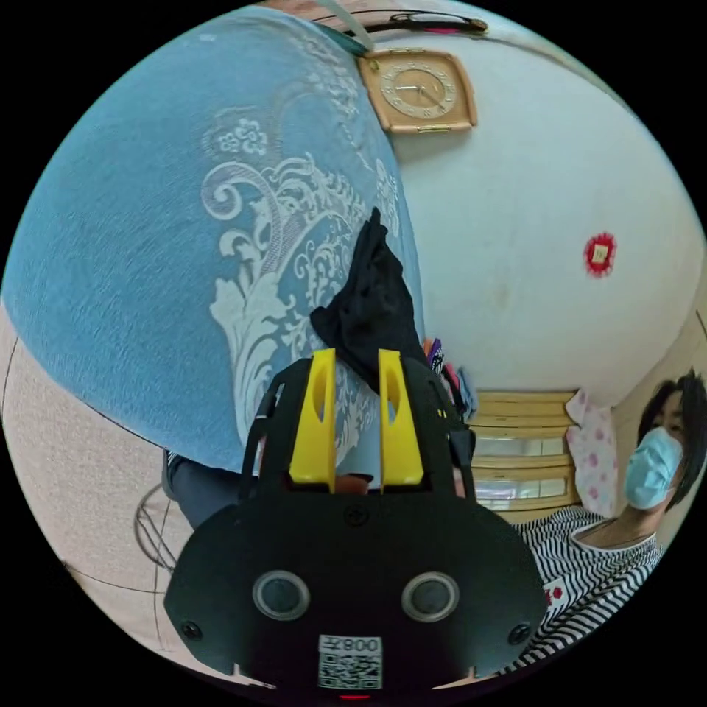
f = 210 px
**camera to pixel (462, 374) distance pls
(in centimetres) Roughly is fine.**
217cm or so.

**pixel (431, 183) or pixel (519, 456) nearer to camera**
That would be pixel (431, 183).

**Compute the depth of pixel (205, 326) in camera coordinates. (in centimetres) Roughly is fine.**
13cm.

